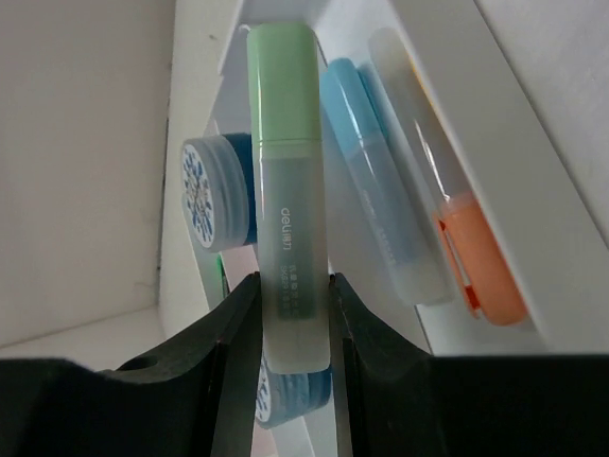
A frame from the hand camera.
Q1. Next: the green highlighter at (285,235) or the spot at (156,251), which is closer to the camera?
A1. The green highlighter at (285,235) is closer to the camera.

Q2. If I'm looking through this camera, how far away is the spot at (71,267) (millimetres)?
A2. I'd estimate 814 millimetres.

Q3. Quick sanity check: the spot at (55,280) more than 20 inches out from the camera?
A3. Yes

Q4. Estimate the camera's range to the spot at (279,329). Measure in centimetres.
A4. About 13.7 centimetres.

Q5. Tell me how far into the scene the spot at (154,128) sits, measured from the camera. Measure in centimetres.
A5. 63.2 centimetres from the camera.

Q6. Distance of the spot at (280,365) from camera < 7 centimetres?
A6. No

